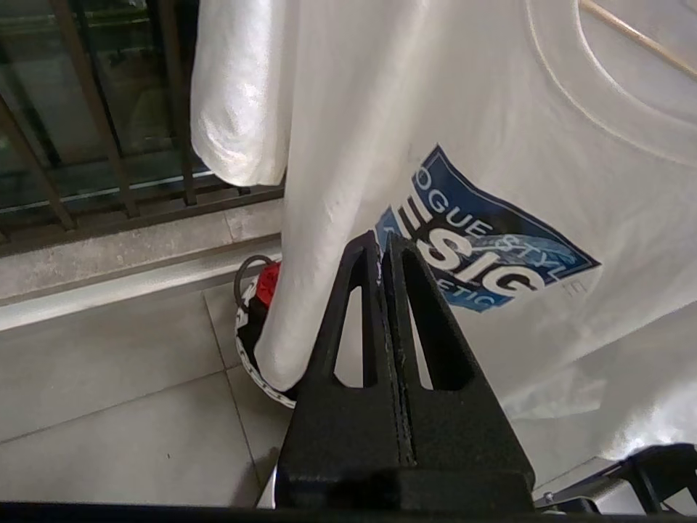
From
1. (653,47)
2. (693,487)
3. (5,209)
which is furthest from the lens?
(5,209)

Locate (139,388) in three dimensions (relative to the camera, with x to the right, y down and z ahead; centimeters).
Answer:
(-47.2, 28.5, 103.7)

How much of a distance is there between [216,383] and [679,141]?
3.394 ft

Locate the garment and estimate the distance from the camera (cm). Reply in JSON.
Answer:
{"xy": [599, 181], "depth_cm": 25.2}

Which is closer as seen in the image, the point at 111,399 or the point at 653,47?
the point at 653,47

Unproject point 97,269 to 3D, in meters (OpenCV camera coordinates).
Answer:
(-0.478, 0.016, 0.880)

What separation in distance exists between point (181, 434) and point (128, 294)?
33.1cm

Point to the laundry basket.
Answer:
(246, 341)

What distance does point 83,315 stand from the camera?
1005 mm

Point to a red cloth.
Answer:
[266, 284]

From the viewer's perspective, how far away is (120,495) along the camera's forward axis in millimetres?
969

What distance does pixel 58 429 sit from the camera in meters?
0.98

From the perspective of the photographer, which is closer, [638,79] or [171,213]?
[638,79]

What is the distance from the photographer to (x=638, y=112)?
0.22 meters

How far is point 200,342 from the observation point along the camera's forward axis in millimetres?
1100

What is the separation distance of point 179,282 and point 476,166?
2.941ft

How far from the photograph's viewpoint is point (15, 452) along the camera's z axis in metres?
0.96

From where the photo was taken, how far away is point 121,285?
97.1cm

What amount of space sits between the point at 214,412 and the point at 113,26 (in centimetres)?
78.9

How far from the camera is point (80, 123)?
2.538 feet
